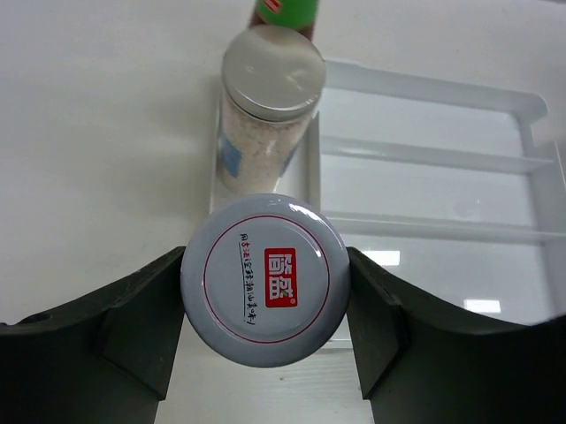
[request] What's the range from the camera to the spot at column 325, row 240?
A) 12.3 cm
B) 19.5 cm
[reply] A
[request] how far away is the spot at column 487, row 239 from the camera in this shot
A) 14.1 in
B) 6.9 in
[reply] A
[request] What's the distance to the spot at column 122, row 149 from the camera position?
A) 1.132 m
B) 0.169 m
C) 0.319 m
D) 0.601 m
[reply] C
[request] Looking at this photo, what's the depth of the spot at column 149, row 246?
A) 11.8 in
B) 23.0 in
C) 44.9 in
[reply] A
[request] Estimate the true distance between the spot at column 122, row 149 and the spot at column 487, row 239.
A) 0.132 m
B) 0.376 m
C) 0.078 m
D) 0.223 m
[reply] B
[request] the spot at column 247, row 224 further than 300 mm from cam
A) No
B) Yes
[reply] A
